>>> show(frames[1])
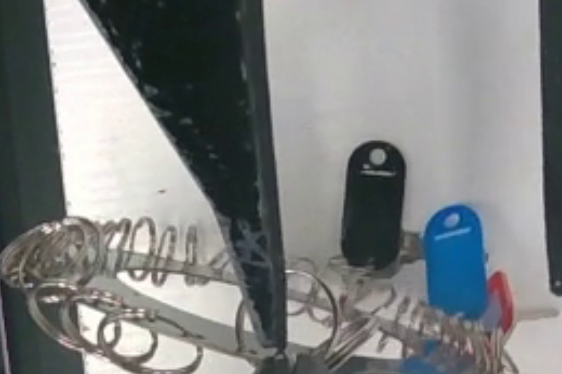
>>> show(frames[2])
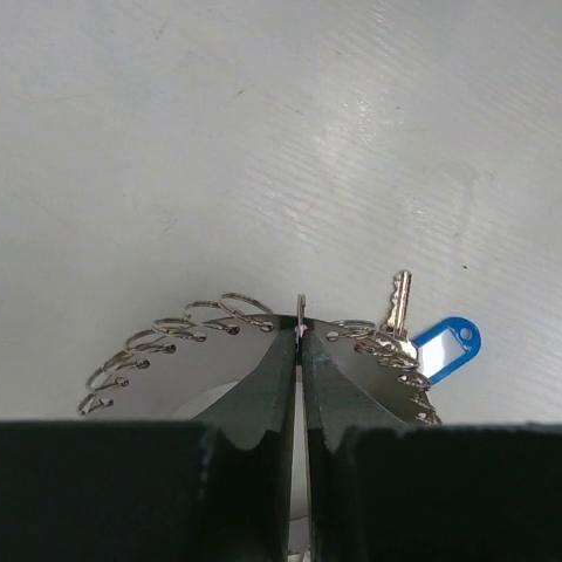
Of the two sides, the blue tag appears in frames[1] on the right.
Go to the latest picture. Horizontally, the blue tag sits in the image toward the right.
